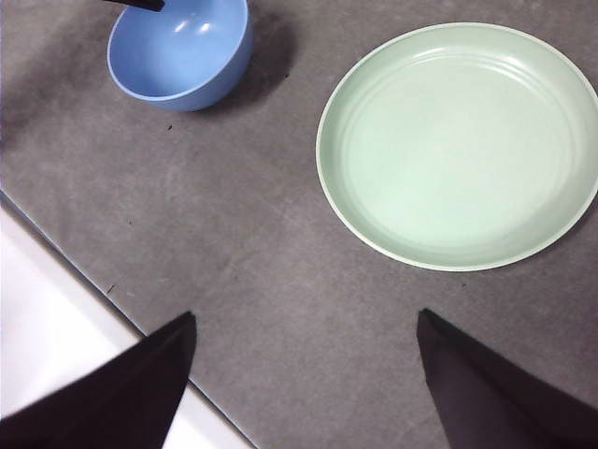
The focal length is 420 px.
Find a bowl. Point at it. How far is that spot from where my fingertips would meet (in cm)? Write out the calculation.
Where the fingertips would meet: at (309, 324), depth ≈ 12.3 cm
Bowl: at (177, 52), depth ≈ 42.3 cm
Ahead = object depth − fingertip depth = 42.3 − 12.3 = 30.0 cm
Right of the fingertips ≈ -12.9 cm
Down from the fingertips ≈ -20.0 cm
Distance = √(ahead² + right² + down²) = √(30.0² + (-12.9)² + (-20.0)²) = 38.3 cm
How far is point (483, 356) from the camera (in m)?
0.092
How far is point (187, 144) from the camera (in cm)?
39.4
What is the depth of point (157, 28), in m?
0.416
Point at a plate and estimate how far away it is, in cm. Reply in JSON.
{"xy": [458, 139], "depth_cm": 33.2}
